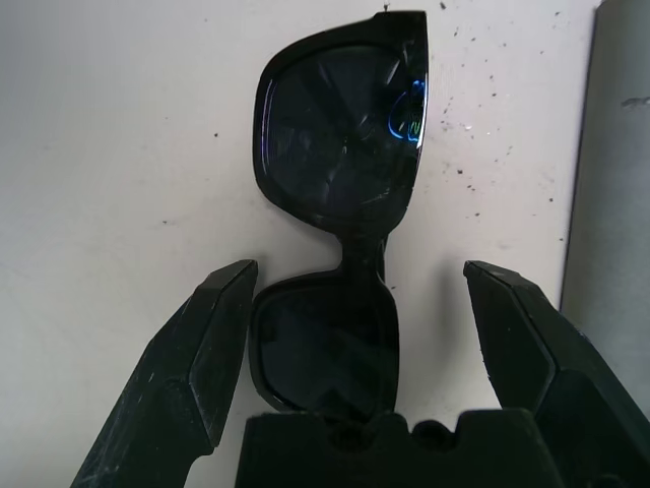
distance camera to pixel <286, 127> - 12.6 cm
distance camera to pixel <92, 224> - 12.9 cm
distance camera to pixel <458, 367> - 16.0 cm
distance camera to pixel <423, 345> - 15.5 cm
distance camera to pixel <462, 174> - 14.1 cm
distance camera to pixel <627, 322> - 13.5 cm
